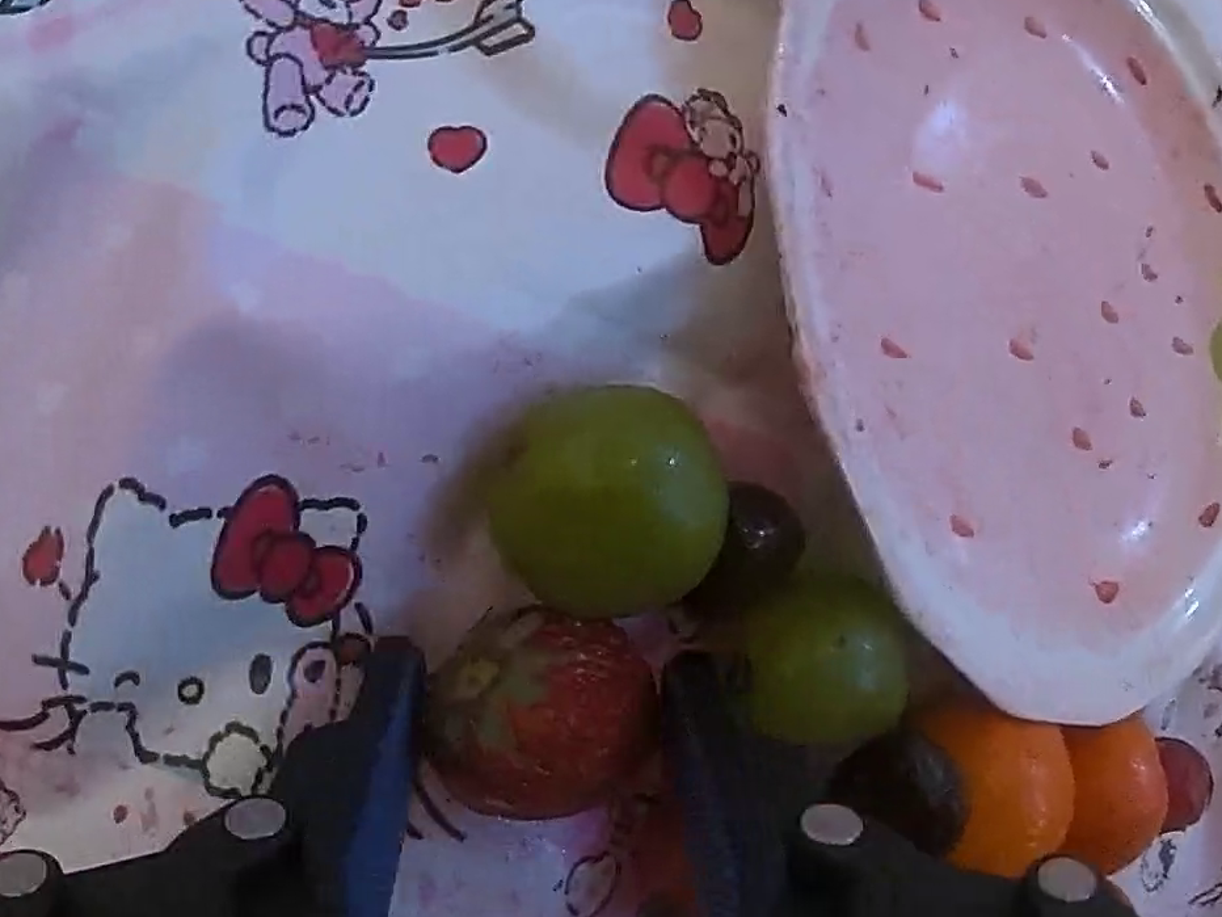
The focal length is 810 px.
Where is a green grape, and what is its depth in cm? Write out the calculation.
Position in the image: (603, 496)
Edges: (489, 518), (726, 484)
Size in the image = √((726 - 489)² + (518 - 484)²) = 239 px
Real size ≈ 3.2 cm
Depth = focal length · real size / size in the image = 810 · 3.2 / 239 = 10.8 cm
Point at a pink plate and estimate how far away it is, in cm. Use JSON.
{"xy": [1027, 224], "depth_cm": 15.9}
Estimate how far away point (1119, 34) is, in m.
0.15
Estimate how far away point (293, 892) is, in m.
0.07
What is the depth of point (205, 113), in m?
0.10
